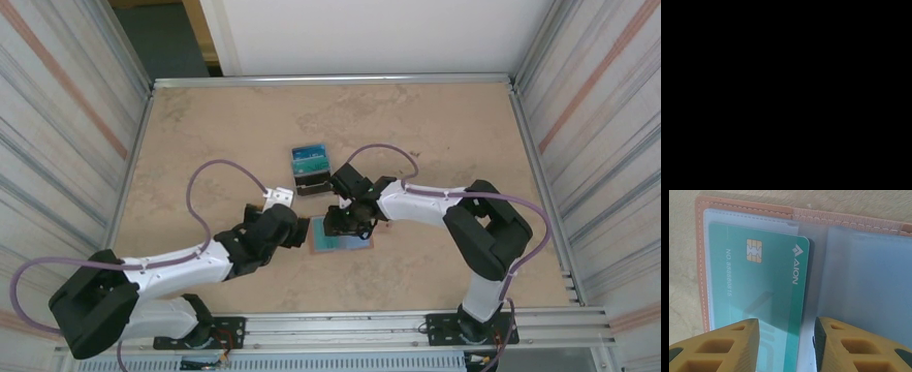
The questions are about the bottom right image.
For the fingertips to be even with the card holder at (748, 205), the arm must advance 31 millimeters.
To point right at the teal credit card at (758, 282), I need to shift 16 millimeters to the left and 15 millimeters up.
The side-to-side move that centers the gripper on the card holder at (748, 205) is 20 millimeters to the left.
